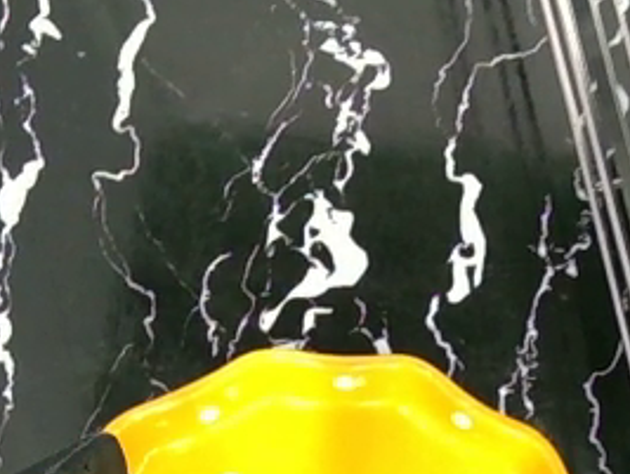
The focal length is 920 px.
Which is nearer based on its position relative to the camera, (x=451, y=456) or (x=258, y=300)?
(x=451, y=456)

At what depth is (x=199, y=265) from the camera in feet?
1.20

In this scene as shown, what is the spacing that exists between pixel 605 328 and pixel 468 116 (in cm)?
10.2

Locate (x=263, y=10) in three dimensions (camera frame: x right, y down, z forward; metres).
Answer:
(-0.020, -0.092, 0.393)

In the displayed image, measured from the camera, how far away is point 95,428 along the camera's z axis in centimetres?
34.9

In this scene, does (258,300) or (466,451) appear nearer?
(466,451)

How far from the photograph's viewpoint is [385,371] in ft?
0.98

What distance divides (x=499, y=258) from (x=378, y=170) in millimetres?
59

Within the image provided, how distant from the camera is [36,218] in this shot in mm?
372

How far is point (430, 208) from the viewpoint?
36.7 centimetres

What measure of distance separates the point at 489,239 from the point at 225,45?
0.13 metres

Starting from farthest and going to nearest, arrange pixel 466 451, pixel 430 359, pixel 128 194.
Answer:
pixel 128 194
pixel 430 359
pixel 466 451

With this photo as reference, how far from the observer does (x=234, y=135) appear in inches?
14.90

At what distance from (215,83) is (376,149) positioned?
7.0 centimetres

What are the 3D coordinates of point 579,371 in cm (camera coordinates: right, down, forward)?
(10.3, 5.2, 34.6)

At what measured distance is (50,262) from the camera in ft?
1.21

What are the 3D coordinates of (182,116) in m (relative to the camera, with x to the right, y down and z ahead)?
(-0.051, -0.047, 0.382)

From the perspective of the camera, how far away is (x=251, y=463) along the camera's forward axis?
11.97 inches

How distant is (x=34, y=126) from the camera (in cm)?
38.3

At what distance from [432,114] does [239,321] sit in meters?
0.11

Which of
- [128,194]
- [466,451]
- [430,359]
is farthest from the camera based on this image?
[128,194]

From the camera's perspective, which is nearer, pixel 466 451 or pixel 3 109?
pixel 466 451

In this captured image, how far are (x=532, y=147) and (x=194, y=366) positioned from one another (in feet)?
0.52
